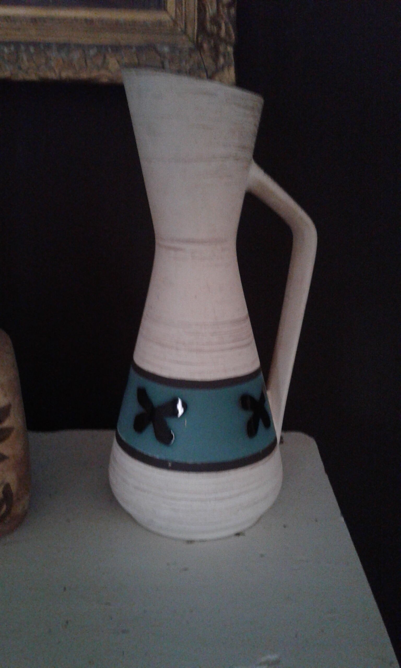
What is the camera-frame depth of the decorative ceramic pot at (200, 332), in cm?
39.7
